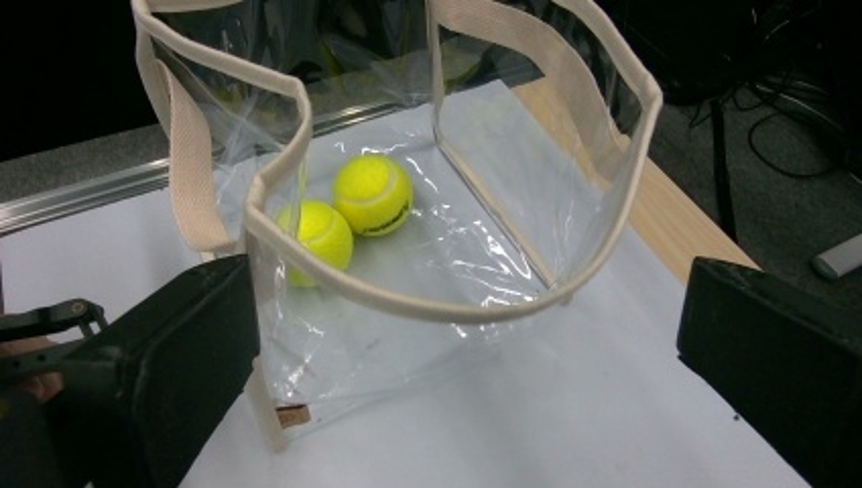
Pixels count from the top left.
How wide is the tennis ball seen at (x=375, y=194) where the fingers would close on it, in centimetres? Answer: From the image, the width of the tennis ball seen at (x=375, y=194) is estimated at 6.5 cm.
